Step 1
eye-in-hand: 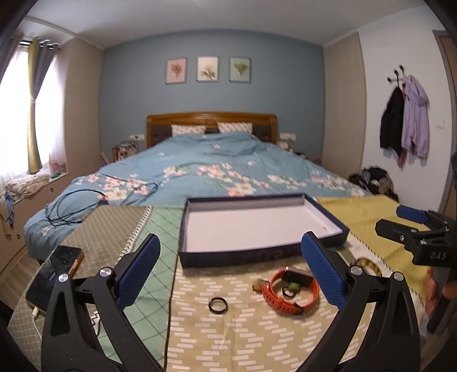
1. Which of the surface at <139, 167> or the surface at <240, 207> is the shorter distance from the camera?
surface at <240, 207>
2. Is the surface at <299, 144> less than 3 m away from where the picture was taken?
yep
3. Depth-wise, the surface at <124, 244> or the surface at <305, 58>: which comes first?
surface at <124, 244>
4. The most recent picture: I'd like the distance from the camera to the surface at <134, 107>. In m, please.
2.13
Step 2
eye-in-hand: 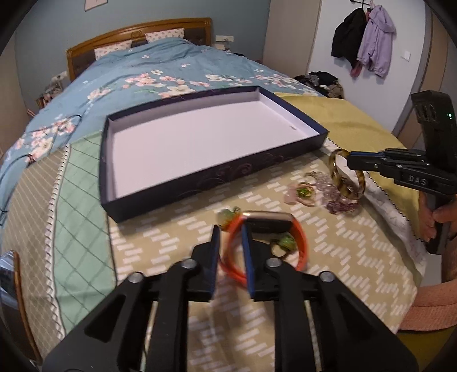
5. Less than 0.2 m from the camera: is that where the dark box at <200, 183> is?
yep
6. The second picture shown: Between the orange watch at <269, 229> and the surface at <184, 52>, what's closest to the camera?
orange watch at <269, 229>
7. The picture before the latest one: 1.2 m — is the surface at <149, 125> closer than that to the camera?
nope
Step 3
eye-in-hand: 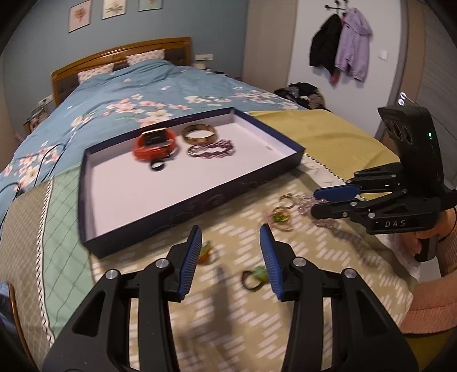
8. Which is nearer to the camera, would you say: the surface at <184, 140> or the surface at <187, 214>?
surface at <187, 214>
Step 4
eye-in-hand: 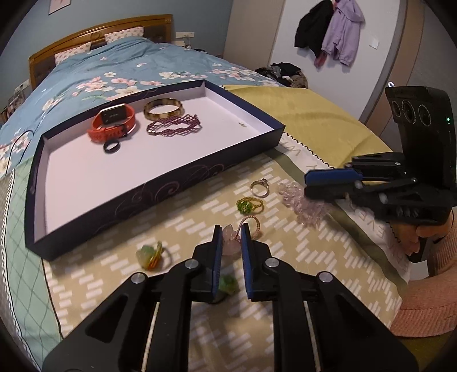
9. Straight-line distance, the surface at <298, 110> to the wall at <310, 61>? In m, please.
1.53
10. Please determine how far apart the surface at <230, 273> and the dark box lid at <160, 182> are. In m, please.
0.08
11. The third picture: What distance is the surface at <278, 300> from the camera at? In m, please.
0.12
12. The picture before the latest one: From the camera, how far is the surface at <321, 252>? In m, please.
0.15
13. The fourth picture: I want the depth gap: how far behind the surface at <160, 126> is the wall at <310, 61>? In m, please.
1.06
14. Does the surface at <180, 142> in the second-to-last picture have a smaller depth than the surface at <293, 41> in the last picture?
yep
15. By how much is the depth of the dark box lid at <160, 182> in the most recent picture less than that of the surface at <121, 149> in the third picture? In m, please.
0.12
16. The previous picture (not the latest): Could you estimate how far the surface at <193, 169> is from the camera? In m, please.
0.23
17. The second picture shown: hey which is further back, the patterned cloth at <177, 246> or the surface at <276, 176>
surface at <276, 176>
